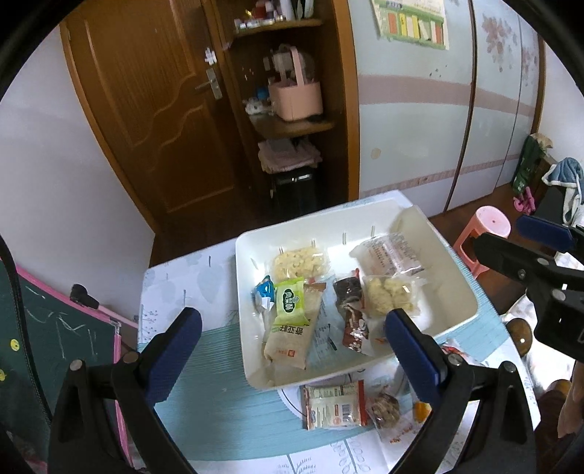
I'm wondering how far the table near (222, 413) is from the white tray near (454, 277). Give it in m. 0.401 m.
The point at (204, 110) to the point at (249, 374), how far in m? 1.314 m.
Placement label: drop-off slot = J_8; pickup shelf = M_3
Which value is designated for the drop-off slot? J_8
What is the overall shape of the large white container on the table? Rectangular with rounded corners.
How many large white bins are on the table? One bin.
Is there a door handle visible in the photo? Yes, a door handle is visible.
